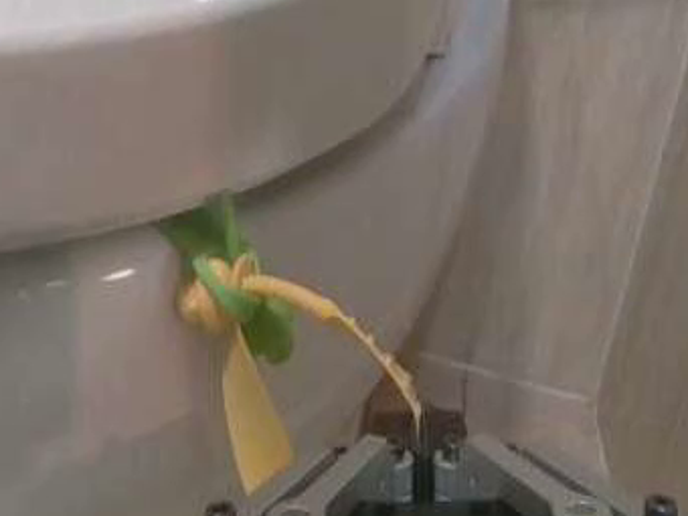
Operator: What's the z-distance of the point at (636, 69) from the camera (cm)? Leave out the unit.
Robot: 70.5
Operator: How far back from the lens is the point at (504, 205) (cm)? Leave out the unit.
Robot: 77.6
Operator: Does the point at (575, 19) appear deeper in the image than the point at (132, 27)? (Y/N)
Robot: Y
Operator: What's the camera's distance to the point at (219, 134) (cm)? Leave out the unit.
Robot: 18.5
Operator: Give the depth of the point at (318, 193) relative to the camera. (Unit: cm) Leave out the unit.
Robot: 23.4
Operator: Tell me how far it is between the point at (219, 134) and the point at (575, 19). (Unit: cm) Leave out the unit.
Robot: 62.6
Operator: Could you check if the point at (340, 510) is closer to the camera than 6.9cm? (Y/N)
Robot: N
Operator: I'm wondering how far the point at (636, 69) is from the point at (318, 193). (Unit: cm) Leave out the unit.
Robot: 59.7
